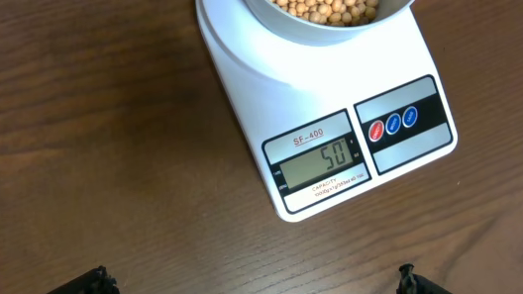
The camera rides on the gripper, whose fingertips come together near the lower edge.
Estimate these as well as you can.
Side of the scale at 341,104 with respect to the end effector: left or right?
right
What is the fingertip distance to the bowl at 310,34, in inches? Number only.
5.5
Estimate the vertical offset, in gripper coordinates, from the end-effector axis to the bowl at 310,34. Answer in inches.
up by 2.6
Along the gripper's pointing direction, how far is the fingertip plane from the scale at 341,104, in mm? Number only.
158
